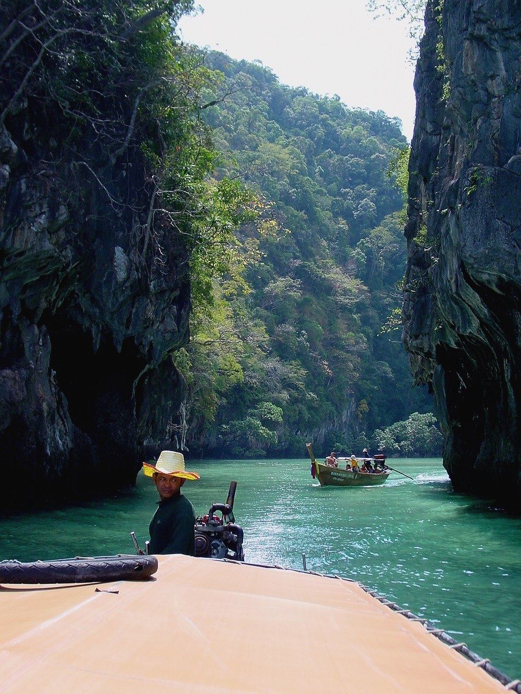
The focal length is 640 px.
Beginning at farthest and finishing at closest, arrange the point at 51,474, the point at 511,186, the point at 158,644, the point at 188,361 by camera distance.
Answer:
the point at 188,361 → the point at 51,474 → the point at 511,186 → the point at 158,644

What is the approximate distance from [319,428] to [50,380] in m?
37.5

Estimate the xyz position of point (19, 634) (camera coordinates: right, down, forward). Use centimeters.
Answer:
(-88, 105, 235)

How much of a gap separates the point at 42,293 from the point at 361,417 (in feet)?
145

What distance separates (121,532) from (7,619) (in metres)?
8.78

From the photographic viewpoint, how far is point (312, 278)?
55.1 metres

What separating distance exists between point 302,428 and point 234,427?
7.83 metres

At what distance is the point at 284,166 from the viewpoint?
58875 millimetres

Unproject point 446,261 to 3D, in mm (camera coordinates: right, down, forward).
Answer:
(3634, -1682, 12602)

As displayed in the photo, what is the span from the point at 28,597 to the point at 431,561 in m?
6.91

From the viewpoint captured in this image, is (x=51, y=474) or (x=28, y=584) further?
(x=51, y=474)

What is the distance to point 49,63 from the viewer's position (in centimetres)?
1298

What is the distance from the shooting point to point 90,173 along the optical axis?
46.5 ft

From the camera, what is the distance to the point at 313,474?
71.0ft

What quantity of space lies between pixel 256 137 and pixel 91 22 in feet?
166

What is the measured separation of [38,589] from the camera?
10.6 feet

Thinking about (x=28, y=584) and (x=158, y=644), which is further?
(x=28, y=584)

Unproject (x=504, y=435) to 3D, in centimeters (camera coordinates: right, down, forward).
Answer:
(543, 196, 1435)

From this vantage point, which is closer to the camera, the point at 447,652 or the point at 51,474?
the point at 447,652

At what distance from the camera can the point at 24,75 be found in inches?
483

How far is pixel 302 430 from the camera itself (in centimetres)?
4844

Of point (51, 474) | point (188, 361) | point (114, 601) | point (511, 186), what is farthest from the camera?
point (188, 361)

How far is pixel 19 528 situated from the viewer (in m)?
11.1
